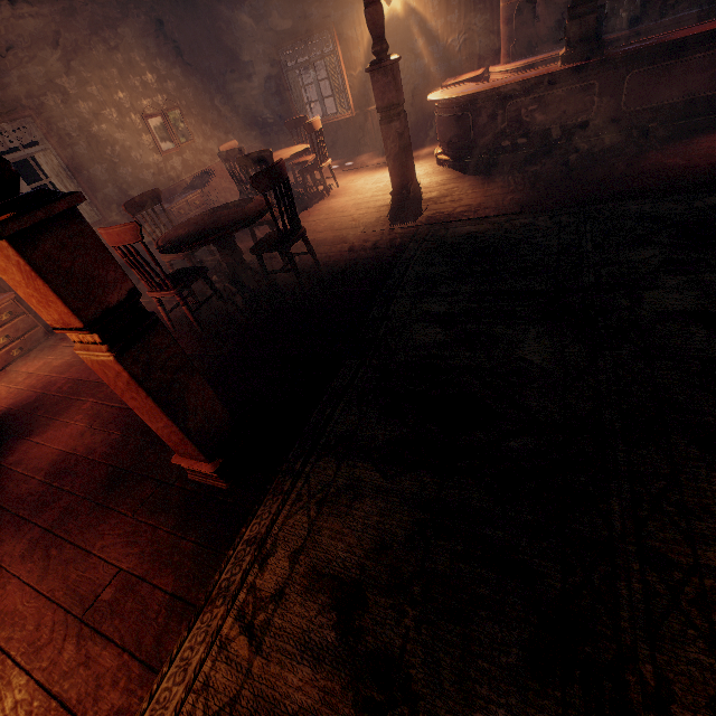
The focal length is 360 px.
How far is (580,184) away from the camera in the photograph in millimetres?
4129

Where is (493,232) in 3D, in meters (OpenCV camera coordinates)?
(1.41, -1.31, 3.73)

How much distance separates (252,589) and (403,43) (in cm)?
931

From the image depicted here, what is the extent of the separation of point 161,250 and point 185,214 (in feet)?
11.7

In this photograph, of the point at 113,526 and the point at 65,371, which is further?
the point at 65,371

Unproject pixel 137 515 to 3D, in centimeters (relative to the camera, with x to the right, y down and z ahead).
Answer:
(-137, 98, 222)

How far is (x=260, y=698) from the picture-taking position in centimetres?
136

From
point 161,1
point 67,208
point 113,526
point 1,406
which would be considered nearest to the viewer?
point 67,208

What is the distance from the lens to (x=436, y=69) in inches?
286

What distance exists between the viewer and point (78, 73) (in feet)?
18.7

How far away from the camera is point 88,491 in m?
2.48

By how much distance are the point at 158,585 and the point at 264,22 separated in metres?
10.4

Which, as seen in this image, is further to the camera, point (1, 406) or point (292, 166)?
point (292, 166)

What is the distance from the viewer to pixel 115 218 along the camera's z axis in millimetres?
6266

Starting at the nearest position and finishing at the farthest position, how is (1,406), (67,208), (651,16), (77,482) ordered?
(67,208)
(77,482)
(1,406)
(651,16)

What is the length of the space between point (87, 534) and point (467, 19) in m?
9.32

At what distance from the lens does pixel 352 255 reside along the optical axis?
4328 millimetres

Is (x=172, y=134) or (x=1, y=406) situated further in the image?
(x=172, y=134)

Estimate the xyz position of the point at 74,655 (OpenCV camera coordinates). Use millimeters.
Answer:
(-1341, 1405, 1693)

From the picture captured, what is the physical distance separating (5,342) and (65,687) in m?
4.66

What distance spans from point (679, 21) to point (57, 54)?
365 inches

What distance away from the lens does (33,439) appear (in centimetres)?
318

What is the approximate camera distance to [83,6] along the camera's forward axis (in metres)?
5.71
